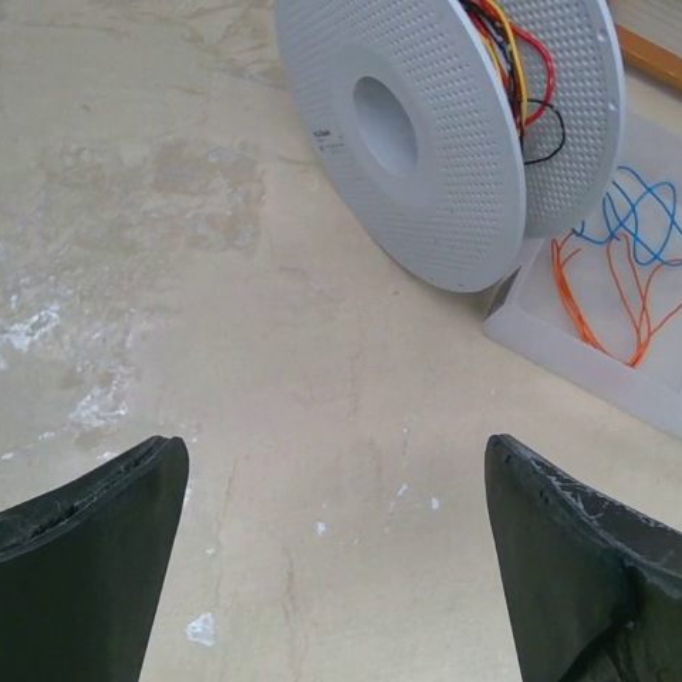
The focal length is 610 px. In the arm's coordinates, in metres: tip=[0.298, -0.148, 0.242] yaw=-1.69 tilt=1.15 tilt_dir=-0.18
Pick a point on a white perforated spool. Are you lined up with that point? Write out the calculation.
White perforated spool: at (422, 128)
Going straight down, the gripper lands at: (294, 505)
Gap right in the picture ~ 0.048 m
Gap up in the picture ~ 0.166 m
Picture right, in the arm's axes = (cos(yaw), sin(yaw)) = (cos(-1.69), sin(-1.69)) = (-0.119, -0.993)
Picture up, in the arm's axes = (-sin(yaw), cos(yaw)) = (0.993, -0.119)
Move = gap right * picture right + gap up * picture up = 0.048 * (-0.119, -0.993) + 0.166 * (0.993, -0.119) = (0.159, -0.067) m
Goal = tip + move = (0.298, -0.148) + (0.159, -0.067) = (0.457, -0.215) m
Distance to move = sqrt(0.159**2 + (-0.067)**2) = 0.173 m
Lined up (within 0.02 m)? 0.173 >= 0.02, so no
